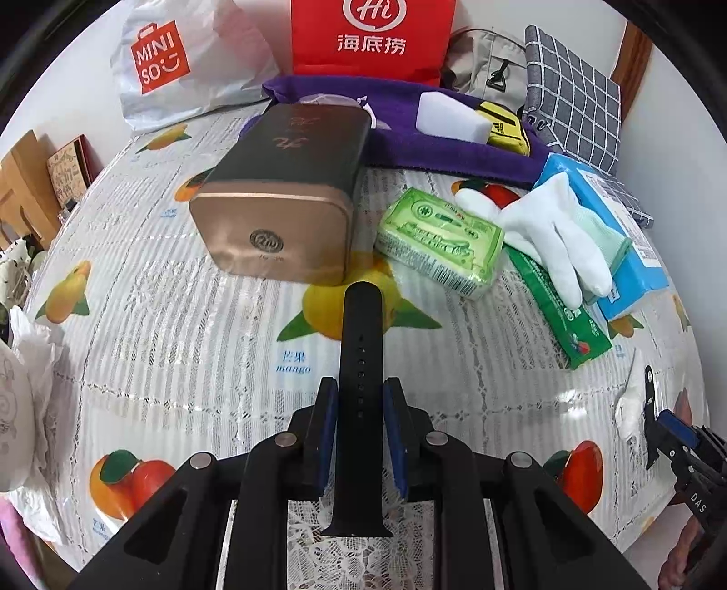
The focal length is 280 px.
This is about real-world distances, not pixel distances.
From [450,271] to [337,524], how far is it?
5.37 inches

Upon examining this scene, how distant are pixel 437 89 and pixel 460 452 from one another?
44.4 cm

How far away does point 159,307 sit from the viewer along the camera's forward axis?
14.2 centimetres

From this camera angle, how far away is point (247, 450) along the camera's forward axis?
112 mm

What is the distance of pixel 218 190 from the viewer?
0.107 metres

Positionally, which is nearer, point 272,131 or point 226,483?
point 226,483

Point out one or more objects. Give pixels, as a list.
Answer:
- plate (11, 408)
- red bag (371, 36)

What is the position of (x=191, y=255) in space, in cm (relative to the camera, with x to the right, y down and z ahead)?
(-11.4, -4.1, 16.3)

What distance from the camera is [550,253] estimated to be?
15.8 centimetres

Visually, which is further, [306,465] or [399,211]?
[399,211]

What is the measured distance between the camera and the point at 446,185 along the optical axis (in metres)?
0.219

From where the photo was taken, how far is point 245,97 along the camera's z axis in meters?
0.276

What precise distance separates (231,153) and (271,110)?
68mm

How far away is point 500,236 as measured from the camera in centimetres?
15.9

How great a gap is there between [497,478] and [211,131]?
39.5 cm

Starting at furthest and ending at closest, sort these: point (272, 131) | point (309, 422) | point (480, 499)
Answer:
point (272, 131) > point (309, 422) > point (480, 499)

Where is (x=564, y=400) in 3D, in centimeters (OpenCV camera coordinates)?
(13.0, 5.4, 13.6)

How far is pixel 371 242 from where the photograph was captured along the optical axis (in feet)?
0.586
